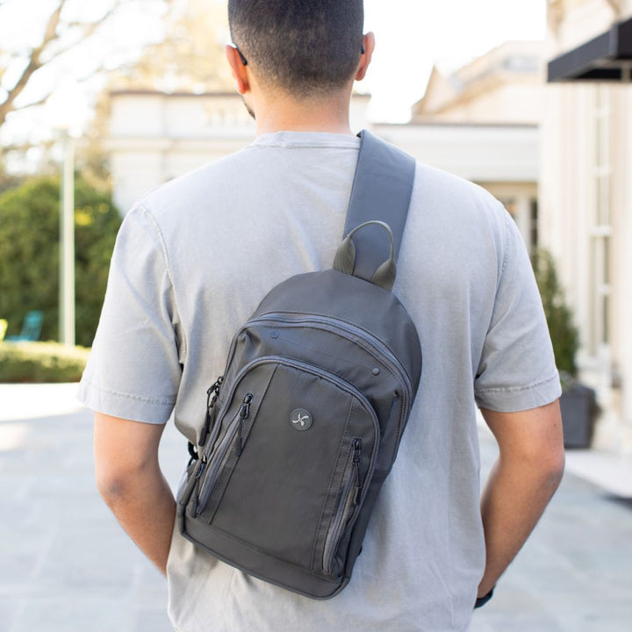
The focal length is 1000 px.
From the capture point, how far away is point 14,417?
10.3 metres

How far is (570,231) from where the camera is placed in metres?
8.73

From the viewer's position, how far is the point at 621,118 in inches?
308

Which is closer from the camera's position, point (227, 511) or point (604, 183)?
point (227, 511)

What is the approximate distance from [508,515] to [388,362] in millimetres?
526

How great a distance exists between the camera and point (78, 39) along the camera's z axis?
20.9 m

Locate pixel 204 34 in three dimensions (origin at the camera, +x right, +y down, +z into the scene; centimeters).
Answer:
(-269, -682, 2430)

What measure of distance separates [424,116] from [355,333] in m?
29.0

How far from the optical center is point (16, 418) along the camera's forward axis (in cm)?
1025

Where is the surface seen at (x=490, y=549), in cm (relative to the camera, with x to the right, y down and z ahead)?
(32, 43, 182)

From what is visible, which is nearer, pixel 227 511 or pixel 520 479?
pixel 227 511

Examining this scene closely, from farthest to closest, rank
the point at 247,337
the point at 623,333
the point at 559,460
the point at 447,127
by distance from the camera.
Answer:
the point at 447,127, the point at 623,333, the point at 559,460, the point at 247,337

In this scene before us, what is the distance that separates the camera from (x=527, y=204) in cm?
1730

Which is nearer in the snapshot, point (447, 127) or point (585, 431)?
point (585, 431)

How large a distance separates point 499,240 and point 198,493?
62 cm

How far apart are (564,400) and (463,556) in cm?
650

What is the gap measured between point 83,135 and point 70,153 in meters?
16.8

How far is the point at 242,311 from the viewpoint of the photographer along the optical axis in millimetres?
1539

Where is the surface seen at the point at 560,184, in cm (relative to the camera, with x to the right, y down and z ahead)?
(216, -116, 885)

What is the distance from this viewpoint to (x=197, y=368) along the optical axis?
1579mm

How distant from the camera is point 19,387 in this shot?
13.5 metres

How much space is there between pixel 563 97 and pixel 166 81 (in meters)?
19.3

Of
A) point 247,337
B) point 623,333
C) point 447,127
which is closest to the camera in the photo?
point 247,337
